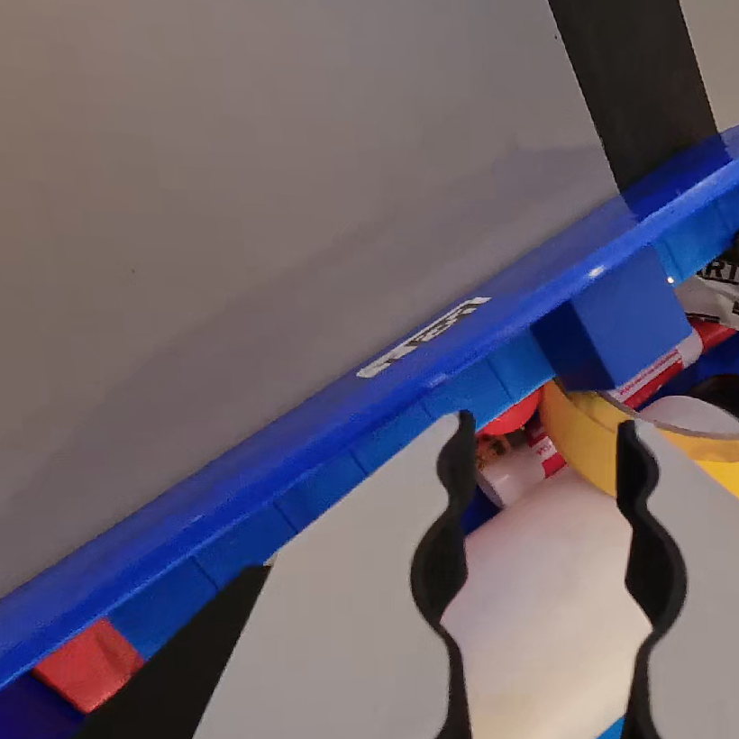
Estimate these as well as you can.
Which is closer to where the photo was taken from, the white table seen at (57,5) or the white roll seen at (543,614)?
Answer: The white roll
Nearer to camera: the red block seen at (89,661), or the spot at (704,31)?
Answer: The red block seen at (89,661)
Need depth of the spot at (199,686) from the camera. Report lengths in m.
Answer: 0.079 m
Compare the depth of the spot at (536,433) and the spot at (647,501). Which is farther?
Answer: The spot at (536,433)
What is the Euclidean distance between the red block seen at (89,661) and the white table seen at (57,5), in m?
Answer: 0.157 m
